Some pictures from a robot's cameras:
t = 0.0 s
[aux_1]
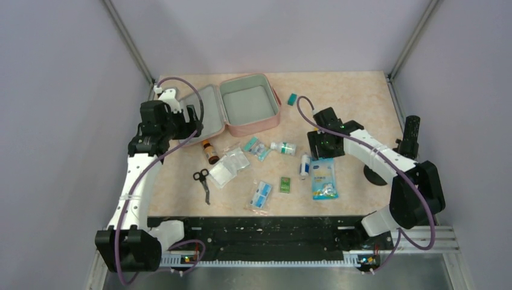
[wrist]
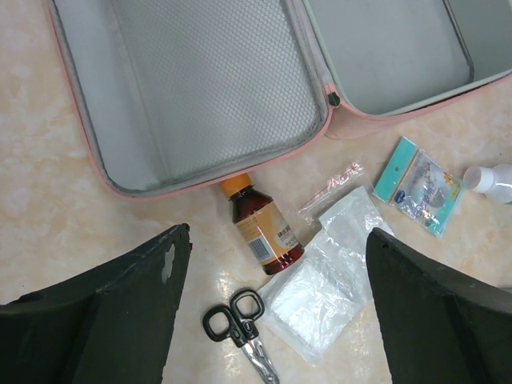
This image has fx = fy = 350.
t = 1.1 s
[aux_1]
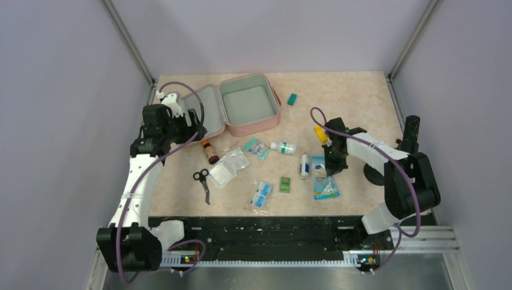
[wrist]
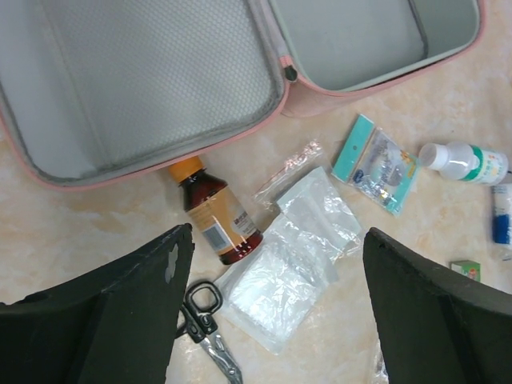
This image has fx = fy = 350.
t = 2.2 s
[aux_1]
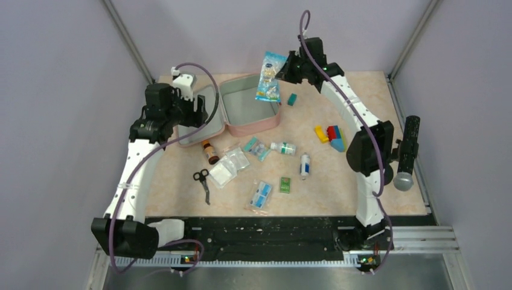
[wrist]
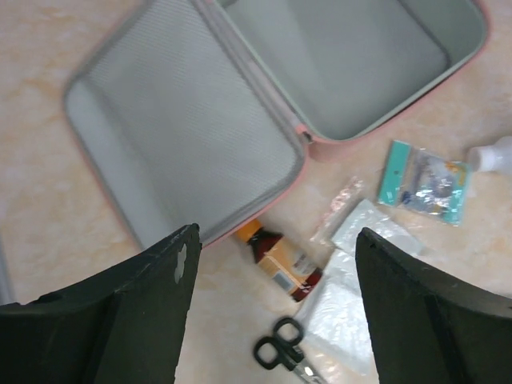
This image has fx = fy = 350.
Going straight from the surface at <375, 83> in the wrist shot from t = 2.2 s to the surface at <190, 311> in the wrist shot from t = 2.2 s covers 13.6 in.
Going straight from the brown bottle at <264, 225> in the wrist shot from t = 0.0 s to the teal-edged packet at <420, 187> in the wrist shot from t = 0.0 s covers 7.7 in.
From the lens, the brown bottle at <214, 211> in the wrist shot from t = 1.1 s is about 11.5 in away.
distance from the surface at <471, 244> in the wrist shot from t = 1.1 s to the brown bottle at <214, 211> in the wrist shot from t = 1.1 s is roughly 13.4 in
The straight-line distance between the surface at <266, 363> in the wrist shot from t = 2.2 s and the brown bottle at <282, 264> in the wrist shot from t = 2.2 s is 4.7 in.
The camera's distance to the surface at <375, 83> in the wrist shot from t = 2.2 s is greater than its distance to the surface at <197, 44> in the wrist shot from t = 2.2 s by 2.6 in.
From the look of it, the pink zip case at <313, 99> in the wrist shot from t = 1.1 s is 11.8 in from the camera.
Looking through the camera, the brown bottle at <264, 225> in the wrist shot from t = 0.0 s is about 12.5 in away.
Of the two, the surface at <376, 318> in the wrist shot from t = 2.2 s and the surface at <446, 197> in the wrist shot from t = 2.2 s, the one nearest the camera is the surface at <376, 318> in the wrist shot from t = 2.2 s.
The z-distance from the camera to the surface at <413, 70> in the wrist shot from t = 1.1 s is 12.3 in.
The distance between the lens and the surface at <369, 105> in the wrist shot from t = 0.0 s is 15.2 in.
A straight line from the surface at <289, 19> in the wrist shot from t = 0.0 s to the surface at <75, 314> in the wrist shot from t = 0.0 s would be 11.4 in long.
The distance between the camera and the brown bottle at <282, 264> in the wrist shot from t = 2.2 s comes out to 13.9 in.
